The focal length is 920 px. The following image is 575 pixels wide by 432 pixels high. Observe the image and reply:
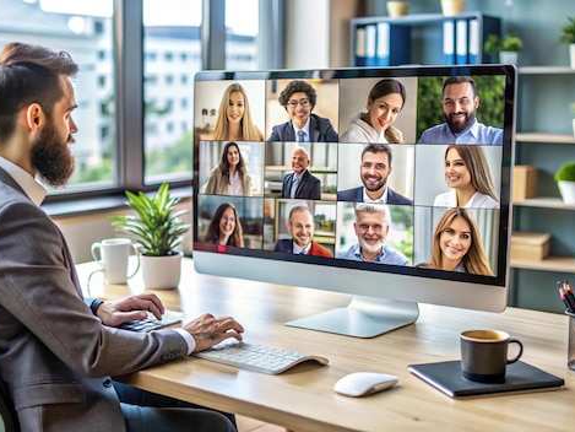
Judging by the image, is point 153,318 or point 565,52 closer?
point 153,318

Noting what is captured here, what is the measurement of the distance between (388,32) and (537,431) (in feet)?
12.5

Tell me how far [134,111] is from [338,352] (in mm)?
2787

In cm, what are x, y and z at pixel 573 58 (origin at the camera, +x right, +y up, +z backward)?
(139, 77, -448)

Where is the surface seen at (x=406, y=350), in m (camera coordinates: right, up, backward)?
(0.23, -0.26, -1.81)

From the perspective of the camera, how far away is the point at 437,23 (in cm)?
508

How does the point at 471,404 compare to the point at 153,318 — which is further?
the point at 153,318

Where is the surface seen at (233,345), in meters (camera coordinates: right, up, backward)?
(-0.11, -0.25, -1.80)

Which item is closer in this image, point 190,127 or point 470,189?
point 470,189

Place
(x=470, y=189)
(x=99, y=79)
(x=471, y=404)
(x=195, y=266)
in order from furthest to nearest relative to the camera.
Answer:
1. (x=99, y=79)
2. (x=195, y=266)
3. (x=470, y=189)
4. (x=471, y=404)

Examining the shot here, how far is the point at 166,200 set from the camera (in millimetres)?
2436

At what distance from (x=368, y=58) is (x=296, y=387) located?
3716mm

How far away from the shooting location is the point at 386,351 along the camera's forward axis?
1.79 m

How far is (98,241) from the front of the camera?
3.99 metres

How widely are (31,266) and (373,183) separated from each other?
0.75m

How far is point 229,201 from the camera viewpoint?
2.21 m

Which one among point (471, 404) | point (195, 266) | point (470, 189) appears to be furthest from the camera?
point (195, 266)

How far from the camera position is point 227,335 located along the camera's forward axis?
1806 millimetres

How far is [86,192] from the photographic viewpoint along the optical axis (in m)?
4.14

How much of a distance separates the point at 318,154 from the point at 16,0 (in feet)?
7.47

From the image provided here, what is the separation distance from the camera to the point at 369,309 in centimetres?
211

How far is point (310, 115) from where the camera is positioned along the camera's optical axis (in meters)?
2.05

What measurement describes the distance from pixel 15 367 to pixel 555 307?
3792mm
